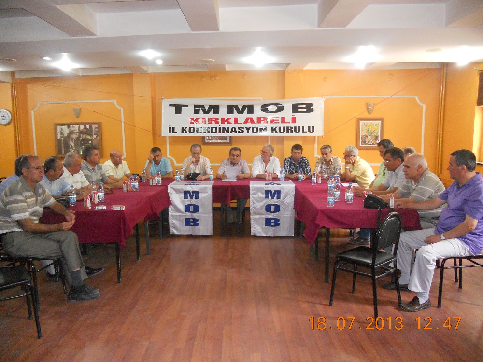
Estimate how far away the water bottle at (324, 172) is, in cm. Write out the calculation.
Edge pixels: (325, 164), (324, 179)
Physical span: about 22.9 cm
Apparent span = sqrt((325 - 324)^2 + (179 - 164)^2) = 15 px
Focal length: about 380 px
Depth = focal length * physical span / apparent span = 380 * 22.9 / 15 = 580.1 cm
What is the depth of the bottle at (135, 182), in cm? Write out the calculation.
Edge pixels: (135, 174), (134, 191)
Physical span: about 22.4 cm
Apparent span = sqrt((135 - 134)^2 + (191 - 174)^2) = 17 px
Depth = focal length * physical span / apparent span = 380 * 22.4 / 17 = 500.7 cm
